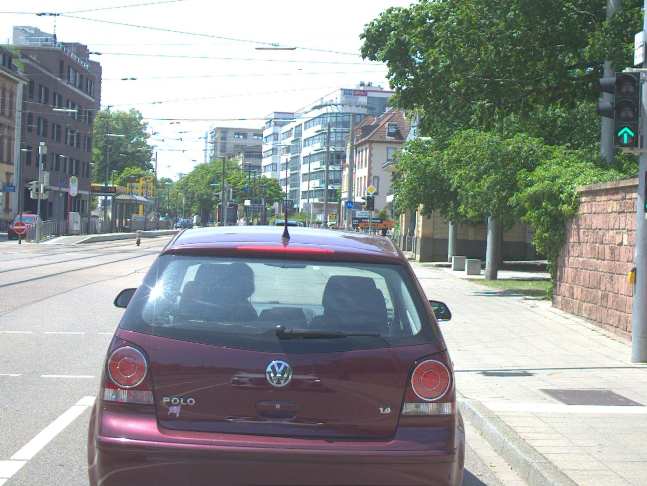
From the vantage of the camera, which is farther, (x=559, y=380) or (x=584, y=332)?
(x=584, y=332)

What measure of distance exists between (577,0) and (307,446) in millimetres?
20892

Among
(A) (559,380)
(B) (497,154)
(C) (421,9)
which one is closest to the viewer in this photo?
(A) (559,380)

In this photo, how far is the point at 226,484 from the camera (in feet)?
18.2

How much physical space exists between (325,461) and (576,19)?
22.2 meters

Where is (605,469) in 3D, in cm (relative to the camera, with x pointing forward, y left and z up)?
(821, -167, -133)

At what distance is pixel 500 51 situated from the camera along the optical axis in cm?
2659

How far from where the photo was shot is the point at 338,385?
550 centimetres

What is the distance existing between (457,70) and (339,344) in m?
23.7

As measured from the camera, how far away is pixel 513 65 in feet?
87.6

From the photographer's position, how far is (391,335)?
5666 millimetres

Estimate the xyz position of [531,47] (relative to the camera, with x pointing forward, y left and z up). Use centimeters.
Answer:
(2627, -395, 368)

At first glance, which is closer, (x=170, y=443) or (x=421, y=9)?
(x=170, y=443)

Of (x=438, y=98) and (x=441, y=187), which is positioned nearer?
(x=438, y=98)

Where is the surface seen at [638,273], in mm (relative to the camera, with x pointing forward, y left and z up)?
(18475, -4192, -409)

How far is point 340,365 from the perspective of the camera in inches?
221

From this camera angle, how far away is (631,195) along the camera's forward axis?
1909 centimetres

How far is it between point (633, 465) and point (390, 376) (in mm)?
3284

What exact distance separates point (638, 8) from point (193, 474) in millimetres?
23463

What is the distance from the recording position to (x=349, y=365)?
5.58 m

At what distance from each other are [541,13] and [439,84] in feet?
19.0

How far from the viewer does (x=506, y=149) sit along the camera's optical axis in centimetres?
3955

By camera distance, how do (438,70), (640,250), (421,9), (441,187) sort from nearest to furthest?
(640,250), (438,70), (421,9), (441,187)
